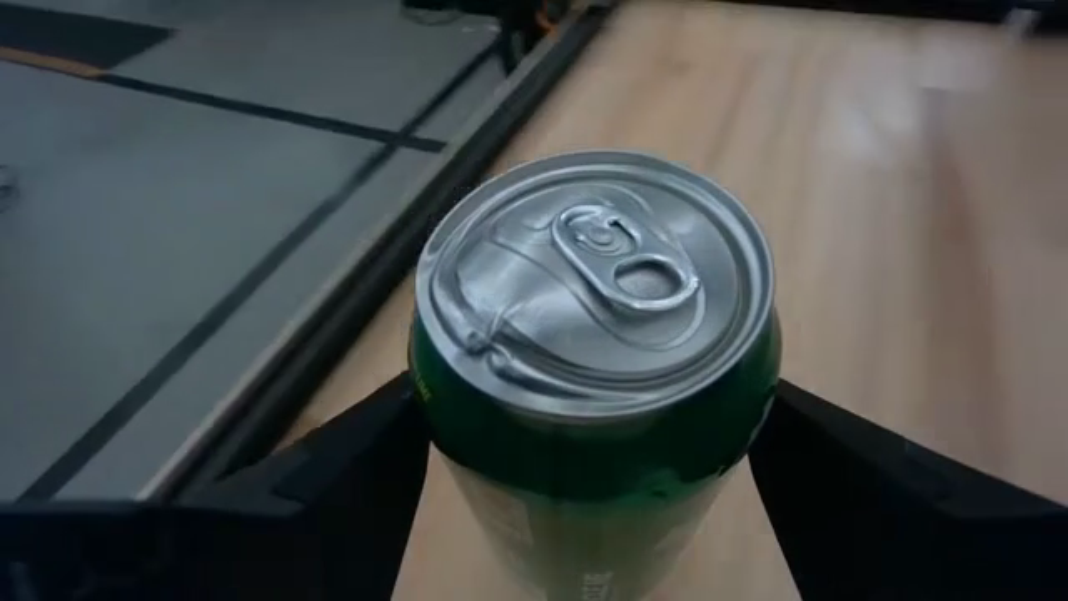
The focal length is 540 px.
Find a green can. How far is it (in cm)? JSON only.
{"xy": [594, 351], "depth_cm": 7.2}
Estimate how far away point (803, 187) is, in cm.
31.6
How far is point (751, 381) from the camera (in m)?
0.080
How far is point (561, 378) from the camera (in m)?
0.070
